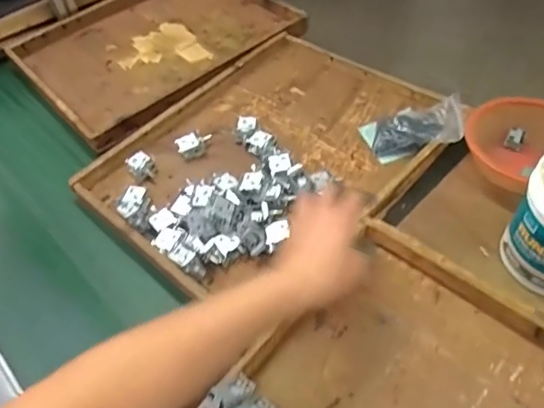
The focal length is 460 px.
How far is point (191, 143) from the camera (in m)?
0.755
